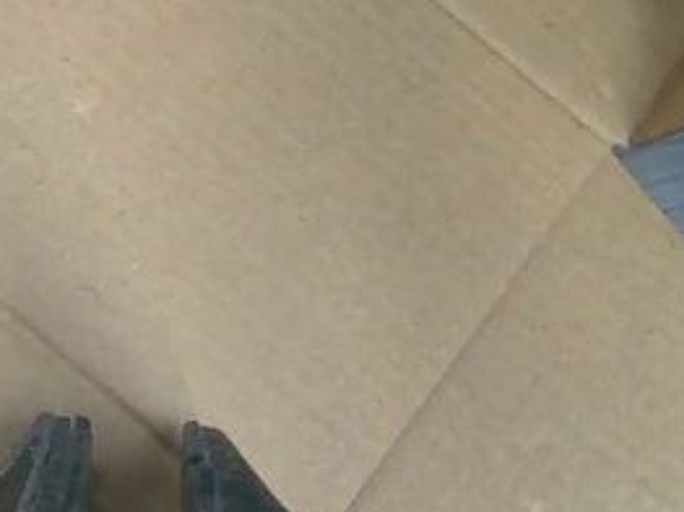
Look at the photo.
What's the distance to pixel x=11, y=315 from the camera position?
A: 14.6 centimeters
B: 20.7 centimeters
Answer:
A
From where the camera stands, is pixel x=474, y=339 or pixel x=9, y=310 closer?
A: pixel x=9, y=310
B: pixel x=474, y=339
Answer:
A
Depth estimate for pixel x=128, y=94, please.
A: 32.4 centimeters
B: 64.9 centimeters
C: 16.2 centimeters
Answer:
C
